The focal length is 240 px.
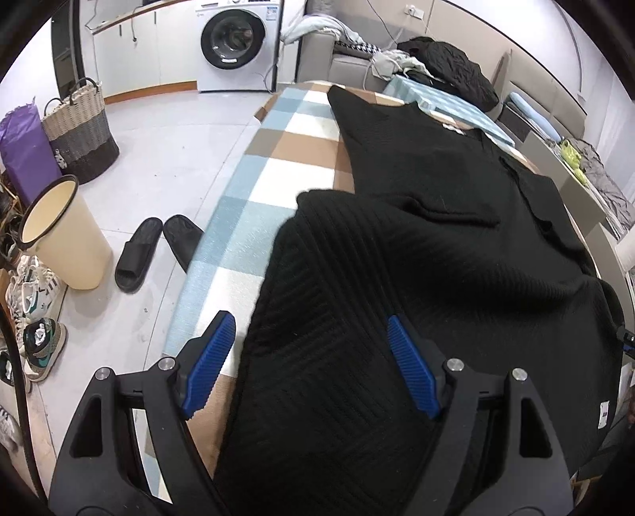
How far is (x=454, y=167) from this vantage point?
0.26m

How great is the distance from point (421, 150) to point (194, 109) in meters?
1.77

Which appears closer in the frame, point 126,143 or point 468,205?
point 468,205

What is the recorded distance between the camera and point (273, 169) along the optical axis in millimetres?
237

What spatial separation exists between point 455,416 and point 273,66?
6.860ft

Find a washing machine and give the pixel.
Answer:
(237, 43)

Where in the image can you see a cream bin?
(59, 234)

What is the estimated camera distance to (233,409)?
0.10 meters

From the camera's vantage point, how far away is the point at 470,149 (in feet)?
1.09

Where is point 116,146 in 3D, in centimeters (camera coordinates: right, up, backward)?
(-114.4, 59.9, -99.2)

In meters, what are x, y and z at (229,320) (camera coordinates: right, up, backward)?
(-0.038, -0.034, -0.105)

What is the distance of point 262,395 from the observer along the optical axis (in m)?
0.11

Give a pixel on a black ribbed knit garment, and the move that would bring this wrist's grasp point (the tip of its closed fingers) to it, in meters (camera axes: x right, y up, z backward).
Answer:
(417,270), offset (0.074, 0.019, -0.027)

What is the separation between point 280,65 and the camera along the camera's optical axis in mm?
1504

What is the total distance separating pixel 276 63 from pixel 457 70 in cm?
140.5

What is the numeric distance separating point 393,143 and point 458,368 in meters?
0.27

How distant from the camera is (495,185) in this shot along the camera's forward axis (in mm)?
267

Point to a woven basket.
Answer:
(79,131)

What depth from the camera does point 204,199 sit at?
901 millimetres

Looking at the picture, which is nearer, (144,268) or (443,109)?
(144,268)
